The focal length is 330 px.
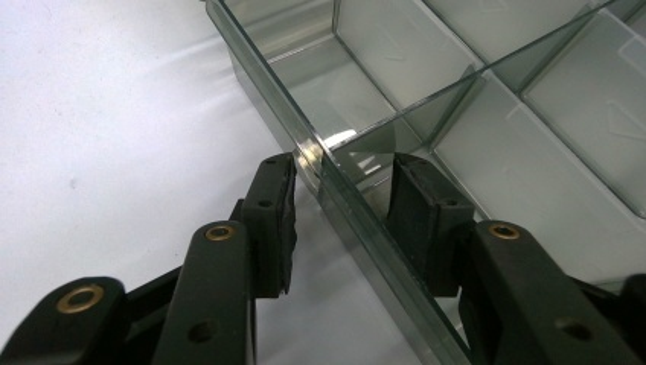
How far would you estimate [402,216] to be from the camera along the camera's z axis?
0.086 m

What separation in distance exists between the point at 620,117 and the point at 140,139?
16.3 cm

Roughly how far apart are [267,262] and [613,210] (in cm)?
7.9

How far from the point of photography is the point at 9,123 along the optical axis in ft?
0.385

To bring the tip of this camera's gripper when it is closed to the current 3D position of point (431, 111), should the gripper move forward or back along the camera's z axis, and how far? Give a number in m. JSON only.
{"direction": "back", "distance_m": 0.022}

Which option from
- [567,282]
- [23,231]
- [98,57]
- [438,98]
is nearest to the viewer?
[567,282]

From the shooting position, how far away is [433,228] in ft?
0.234

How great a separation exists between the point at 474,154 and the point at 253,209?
0.074 m

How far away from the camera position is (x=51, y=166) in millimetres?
112

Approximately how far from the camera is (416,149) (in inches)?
4.60

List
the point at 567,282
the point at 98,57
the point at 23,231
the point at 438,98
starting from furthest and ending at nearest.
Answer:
the point at 98,57 > the point at 23,231 > the point at 438,98 > the point at 567,282

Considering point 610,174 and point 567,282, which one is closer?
point 567,282

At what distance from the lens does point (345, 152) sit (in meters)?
0.081

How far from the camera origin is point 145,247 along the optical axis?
10.4cm

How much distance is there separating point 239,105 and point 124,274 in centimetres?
7.0

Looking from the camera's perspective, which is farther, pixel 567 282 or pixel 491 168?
pixel 491 168

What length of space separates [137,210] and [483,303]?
10.3cm

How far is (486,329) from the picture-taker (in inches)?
2.32

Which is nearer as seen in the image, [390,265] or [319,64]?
[390,265]

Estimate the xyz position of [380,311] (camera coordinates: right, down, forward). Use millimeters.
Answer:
(17, 39, 101)

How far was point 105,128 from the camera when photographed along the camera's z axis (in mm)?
119

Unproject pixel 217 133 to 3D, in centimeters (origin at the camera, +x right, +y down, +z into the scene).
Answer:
(-3.9, -1.8, 12.1)

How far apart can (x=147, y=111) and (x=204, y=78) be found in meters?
0.025

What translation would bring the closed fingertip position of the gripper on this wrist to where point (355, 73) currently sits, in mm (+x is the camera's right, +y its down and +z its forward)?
(3, -47, 23)

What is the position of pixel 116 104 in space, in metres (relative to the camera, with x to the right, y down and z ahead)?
(-0.078, -0.030, 0.123)

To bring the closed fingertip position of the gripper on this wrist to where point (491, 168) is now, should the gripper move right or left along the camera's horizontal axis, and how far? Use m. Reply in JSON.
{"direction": "right", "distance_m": 0.042}

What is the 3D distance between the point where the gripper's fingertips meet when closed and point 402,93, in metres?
0.041
